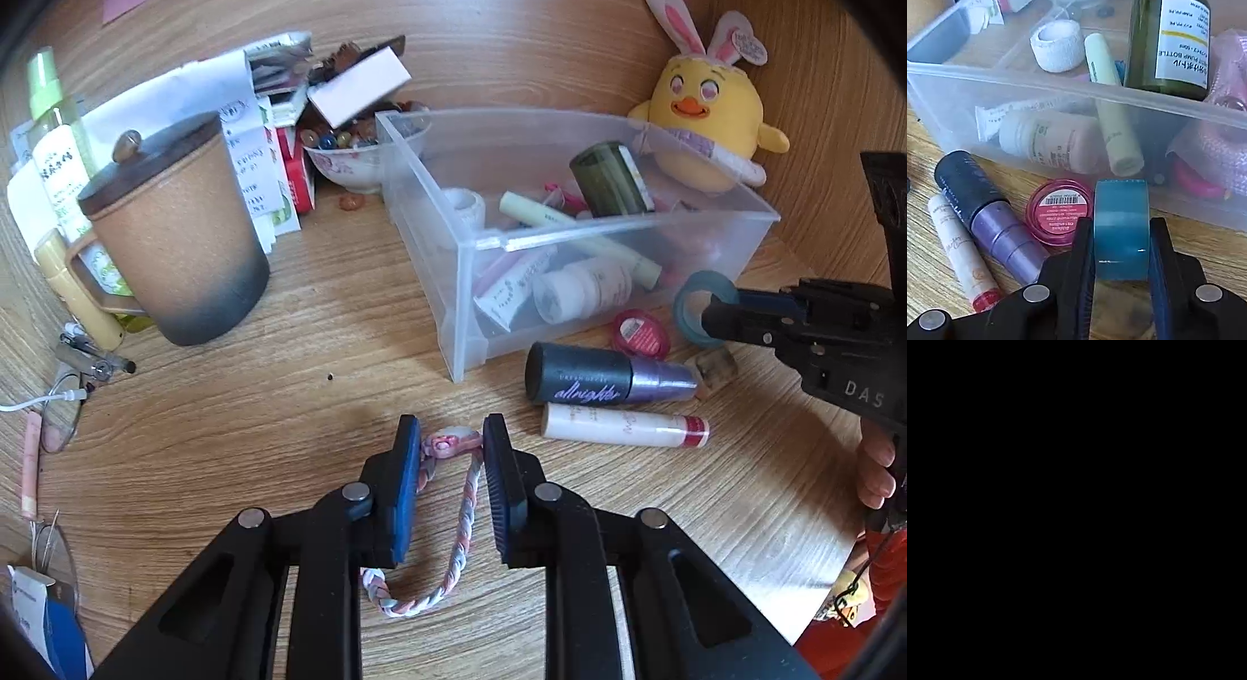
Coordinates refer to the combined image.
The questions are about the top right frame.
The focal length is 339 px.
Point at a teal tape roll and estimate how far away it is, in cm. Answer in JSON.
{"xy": [1121, 229], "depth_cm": 10.9}
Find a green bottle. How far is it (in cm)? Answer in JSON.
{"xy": [1170, 42], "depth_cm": 14.6}
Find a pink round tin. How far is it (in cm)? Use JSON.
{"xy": [1059, 209], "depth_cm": 15.9}
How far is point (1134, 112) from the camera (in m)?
0.111
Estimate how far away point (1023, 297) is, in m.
0.073
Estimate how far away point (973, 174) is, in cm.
16.1
